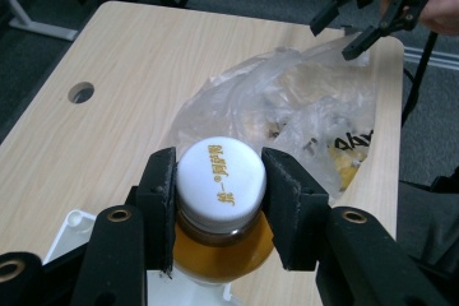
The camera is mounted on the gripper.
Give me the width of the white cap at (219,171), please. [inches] Roughly 1.1 inches
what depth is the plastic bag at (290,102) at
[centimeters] Roughly 40.9 centimeters
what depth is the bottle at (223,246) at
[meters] Roughly 0.094 meters
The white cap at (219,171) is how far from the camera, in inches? Roughly 3.6 inches
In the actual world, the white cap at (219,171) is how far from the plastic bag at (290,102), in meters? Roughly 0.353 meters
